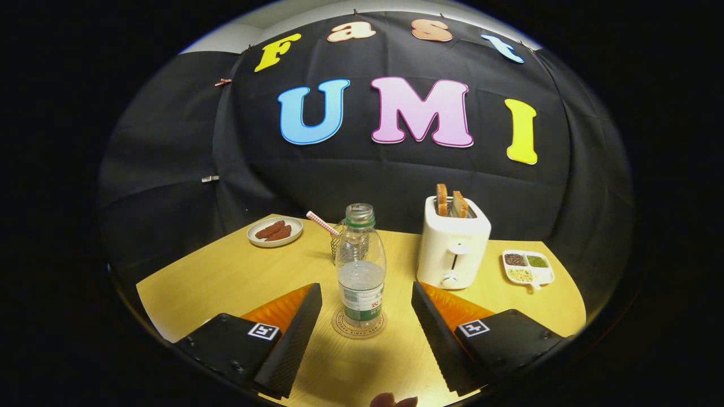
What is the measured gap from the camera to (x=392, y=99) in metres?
0.523

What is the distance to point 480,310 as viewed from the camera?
0.083 m

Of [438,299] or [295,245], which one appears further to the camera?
[295,245]

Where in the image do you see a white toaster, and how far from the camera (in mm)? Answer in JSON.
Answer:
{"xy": [452, 249], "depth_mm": 272}

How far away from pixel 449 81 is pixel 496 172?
0.409 meters

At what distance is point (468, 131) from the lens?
49.9 cm

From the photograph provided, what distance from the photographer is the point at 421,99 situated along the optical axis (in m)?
0.501

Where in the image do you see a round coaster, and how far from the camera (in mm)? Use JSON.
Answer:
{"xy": [358, 326], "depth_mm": 226}

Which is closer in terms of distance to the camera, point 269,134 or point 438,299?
point 438,299

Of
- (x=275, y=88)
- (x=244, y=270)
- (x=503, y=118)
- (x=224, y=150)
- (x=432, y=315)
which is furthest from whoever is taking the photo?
(x=224, y=150)

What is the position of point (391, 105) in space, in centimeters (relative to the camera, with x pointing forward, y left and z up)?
(53.3, -8.4, 40.9)

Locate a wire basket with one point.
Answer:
[338, 242]

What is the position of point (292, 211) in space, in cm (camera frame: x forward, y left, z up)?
(80.9, 34.6, -0.1)

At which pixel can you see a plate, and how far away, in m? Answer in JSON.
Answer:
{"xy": [275, 232], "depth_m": 0.570}

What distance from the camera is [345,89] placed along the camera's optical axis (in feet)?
1.788

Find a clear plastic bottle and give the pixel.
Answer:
(361, 265)

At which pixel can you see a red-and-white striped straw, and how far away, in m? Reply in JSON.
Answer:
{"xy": [322, 223], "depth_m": 0.365}

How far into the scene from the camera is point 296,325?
7.8 cm

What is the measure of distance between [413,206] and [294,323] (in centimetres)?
59.7

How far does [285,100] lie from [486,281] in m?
0.997

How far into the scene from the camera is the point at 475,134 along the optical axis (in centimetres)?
49.6

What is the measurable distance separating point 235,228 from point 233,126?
68.0 cm

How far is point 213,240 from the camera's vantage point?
80.4 cm
